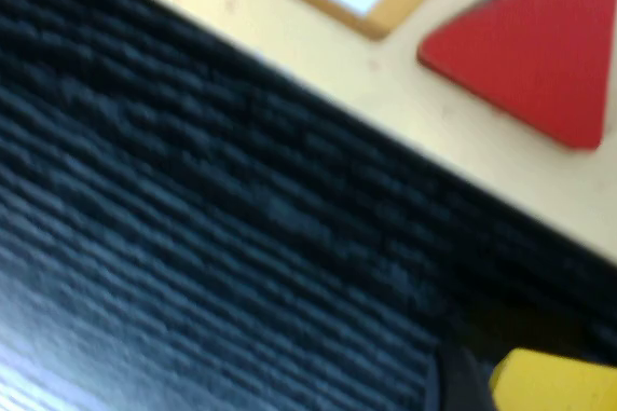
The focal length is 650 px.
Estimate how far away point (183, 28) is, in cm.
13.1
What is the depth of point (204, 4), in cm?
12.9
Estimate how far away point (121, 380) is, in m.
0.15
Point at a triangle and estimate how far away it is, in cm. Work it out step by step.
Location: (537, 50)
Edge pixels: (437, 30), (612, 50)
Size in pixels = sqrt((612 - 437)**2 + (50 - 30)**2) = 176 px
Real size ~ 3.3 cm
Depth = focal length * real size / size in pixels = 650 * 3.3 / 176 = 12.2 cm
